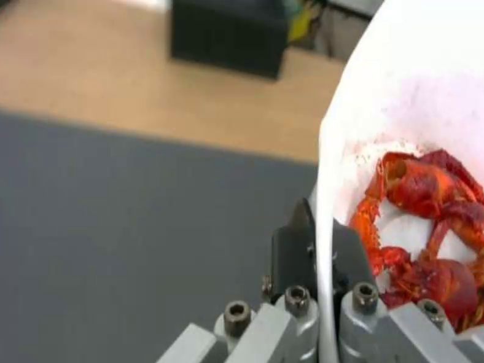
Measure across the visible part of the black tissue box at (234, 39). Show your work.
True size ≈ 19.7 cm
Opposite edges: (170, 39), (287, 39)
Size in pixels = 287 - 170 = 117 px
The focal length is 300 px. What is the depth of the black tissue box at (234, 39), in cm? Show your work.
Depth = focal length × true size / size in pixels = 300 × 19.7 / 117 = 50.5 cm
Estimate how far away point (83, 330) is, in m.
0.286
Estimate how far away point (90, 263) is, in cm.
31.6
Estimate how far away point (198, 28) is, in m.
0.485
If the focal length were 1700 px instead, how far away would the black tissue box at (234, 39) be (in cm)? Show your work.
Depth = focal length × true size / size in pixels = 1700 × 19.7 / 117 = 286.2 cm
